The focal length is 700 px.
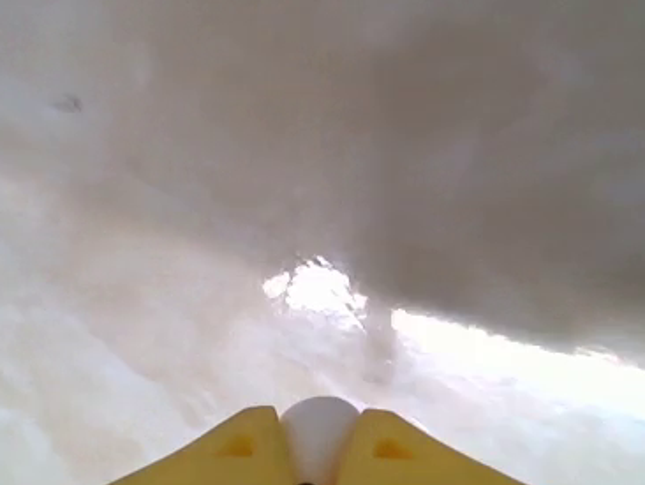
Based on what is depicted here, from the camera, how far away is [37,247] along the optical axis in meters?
0.14

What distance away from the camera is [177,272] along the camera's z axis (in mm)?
132

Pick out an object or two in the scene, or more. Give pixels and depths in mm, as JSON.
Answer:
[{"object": "tiny white plastic earbud", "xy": [318, 434], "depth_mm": 87}]

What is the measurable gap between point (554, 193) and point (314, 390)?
2.24 inches

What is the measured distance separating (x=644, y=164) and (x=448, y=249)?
32 mm

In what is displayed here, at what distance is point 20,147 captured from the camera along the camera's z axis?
0.435ft

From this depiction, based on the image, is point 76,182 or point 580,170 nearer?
point 580,170

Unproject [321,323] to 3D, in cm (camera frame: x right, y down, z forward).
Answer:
(0.0, 1.4, 12.7)

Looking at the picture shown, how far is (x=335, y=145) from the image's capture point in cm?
11.5

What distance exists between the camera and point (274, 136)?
117mm

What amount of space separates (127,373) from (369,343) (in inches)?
2.05

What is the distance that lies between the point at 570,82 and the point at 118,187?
0.266ft

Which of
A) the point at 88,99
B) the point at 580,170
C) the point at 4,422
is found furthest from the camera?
the point at 4,422

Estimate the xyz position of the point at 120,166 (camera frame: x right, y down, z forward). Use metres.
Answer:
(-0.038, -0.014, 0.128)

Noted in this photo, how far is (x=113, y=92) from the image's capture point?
123 millimetres

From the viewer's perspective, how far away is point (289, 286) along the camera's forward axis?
0.13 metres

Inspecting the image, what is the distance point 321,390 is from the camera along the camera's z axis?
0.431 ft

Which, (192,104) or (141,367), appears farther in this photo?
(141,367)
